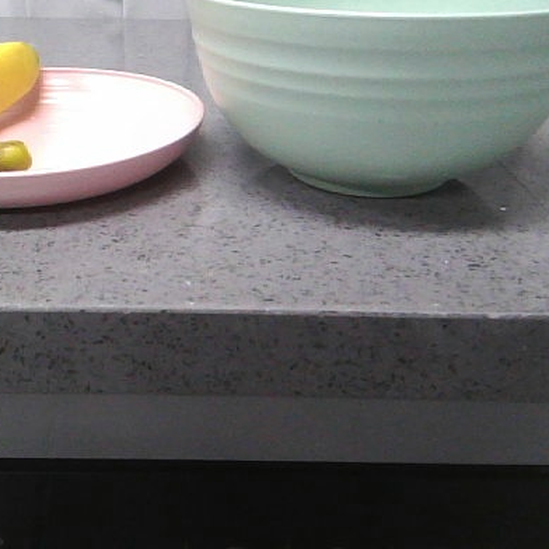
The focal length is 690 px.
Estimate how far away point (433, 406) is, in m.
0.292
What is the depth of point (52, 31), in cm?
84.6
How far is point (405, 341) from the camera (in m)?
0.255
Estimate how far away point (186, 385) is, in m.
0.265
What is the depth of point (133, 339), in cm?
25.7
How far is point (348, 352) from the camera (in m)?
0.257
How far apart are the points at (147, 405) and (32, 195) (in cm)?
10.4
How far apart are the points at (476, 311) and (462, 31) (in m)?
0.103
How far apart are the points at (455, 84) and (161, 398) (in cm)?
17.5
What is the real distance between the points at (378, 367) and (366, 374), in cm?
0.6
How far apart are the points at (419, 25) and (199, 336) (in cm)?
14.1
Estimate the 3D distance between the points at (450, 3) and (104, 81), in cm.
22.6
